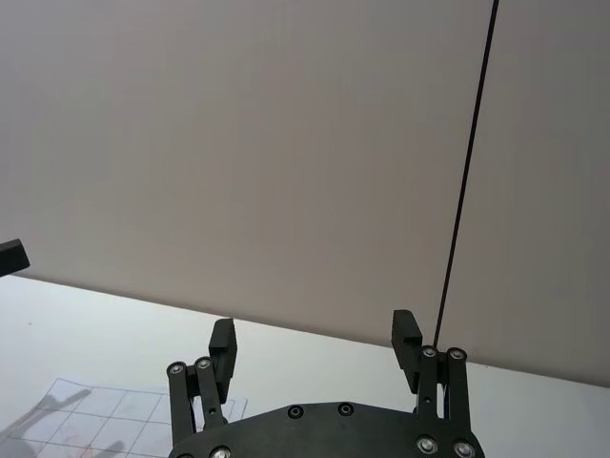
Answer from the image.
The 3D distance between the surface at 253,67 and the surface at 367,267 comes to 0.241 meters.
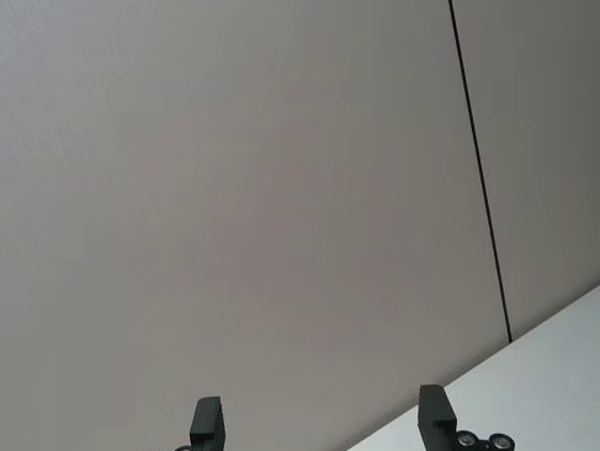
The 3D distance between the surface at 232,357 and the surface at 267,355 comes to 0.030 meters.
